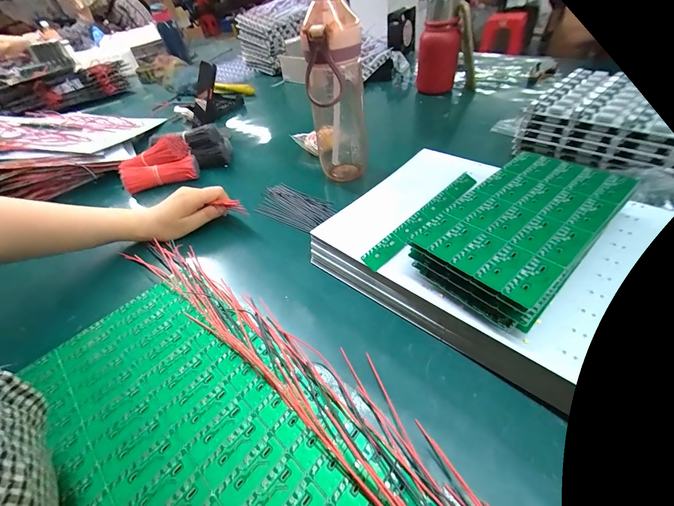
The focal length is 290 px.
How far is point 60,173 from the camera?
1.645 feet

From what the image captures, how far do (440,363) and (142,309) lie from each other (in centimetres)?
30.4

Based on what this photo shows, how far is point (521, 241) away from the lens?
228 mm

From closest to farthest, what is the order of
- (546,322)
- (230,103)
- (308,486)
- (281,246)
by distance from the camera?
(308,486) < (546,322) < (281,246) < (230,103)

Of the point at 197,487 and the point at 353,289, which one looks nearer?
the point at 197,487

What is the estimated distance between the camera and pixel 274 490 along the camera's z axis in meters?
0.191

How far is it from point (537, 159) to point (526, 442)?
25.9 cm

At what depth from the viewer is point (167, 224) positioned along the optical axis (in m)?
0.386

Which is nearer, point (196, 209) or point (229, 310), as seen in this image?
point (229, 310)

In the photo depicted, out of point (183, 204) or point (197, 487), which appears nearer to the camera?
point (197, 487)

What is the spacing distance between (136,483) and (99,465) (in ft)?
0.116

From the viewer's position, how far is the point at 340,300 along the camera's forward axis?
0.305 metres

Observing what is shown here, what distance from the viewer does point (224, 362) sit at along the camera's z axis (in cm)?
25.9

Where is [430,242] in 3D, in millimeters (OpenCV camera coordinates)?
(75, -8, 236)

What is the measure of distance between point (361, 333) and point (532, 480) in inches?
5.90

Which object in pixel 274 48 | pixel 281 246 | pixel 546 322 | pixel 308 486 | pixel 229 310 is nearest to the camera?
pixel 308 486

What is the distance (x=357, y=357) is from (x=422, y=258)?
0.100 meters

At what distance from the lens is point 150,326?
0.299m

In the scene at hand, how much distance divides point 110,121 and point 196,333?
703 millimetres

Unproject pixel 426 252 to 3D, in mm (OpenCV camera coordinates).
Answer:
(71, 0, 235)

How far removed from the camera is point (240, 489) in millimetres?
194

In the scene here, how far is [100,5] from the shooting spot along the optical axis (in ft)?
6.307

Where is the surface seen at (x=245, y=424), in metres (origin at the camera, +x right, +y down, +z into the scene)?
(-0.068, 0.129, 0.221)
